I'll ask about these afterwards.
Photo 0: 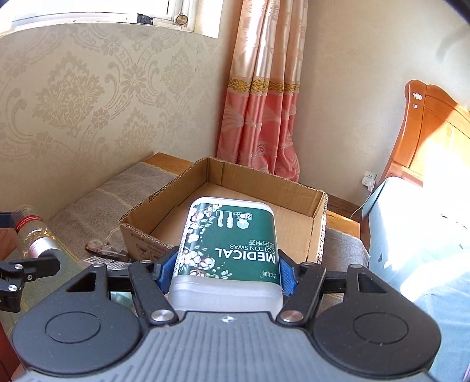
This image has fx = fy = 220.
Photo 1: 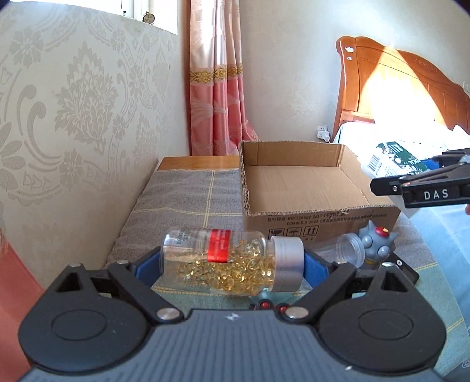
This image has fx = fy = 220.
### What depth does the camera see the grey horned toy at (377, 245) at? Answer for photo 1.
Looks like 9.4 inches.

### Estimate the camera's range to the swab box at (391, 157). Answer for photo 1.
Maybe 7.0 inches.

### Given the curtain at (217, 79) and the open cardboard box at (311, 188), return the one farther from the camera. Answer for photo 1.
That's the curtain.

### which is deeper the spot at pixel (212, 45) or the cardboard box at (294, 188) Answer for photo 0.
The spot at pixel (212, 45), it's more distant.

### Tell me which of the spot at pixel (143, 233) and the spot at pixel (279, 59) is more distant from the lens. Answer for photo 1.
Probably the spot at pixel (279, 59).

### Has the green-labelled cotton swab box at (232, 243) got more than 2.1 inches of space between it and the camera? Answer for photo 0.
Yes

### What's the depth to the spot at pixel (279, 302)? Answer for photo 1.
Its depth is about 9.0 inches.

